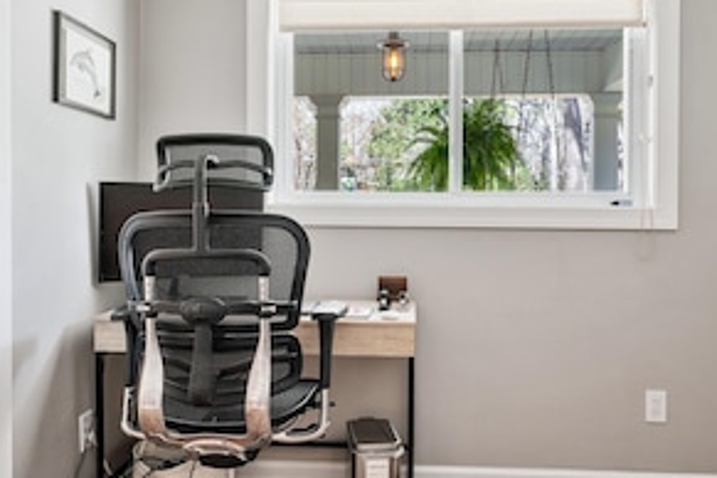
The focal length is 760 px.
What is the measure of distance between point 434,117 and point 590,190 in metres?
0.76

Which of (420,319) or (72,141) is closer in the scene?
(72,141)

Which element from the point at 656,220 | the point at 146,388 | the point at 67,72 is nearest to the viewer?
the point at 146,388

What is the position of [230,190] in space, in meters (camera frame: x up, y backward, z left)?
(0.17, -2.74, 0.46)

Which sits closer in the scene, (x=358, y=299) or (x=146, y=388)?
(x=146, y=388)

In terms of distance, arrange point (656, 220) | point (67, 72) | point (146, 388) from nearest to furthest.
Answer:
1. point (146, 388)
2. point (67, 72)
3. point (656, 220)

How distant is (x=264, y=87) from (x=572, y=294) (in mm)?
1590

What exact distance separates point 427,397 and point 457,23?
163 centimetres

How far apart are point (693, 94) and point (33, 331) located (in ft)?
8.88

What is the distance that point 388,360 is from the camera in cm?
327

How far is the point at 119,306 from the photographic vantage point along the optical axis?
3.09m

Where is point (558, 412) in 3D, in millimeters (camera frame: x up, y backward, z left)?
(-738, -3249, -842)

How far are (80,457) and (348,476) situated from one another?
112 centimetres

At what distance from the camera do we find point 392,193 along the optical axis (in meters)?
3.43

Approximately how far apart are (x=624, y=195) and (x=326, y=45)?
148cm

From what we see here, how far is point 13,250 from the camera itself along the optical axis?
2245 millimetres

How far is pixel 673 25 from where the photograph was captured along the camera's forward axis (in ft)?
10.5

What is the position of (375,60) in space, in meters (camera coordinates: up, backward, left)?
(0.80, -3.46, -0.07)

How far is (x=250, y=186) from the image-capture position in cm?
240

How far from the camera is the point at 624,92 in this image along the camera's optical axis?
11.1ft

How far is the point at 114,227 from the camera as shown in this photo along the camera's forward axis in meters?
2.89

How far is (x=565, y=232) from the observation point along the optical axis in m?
3.27
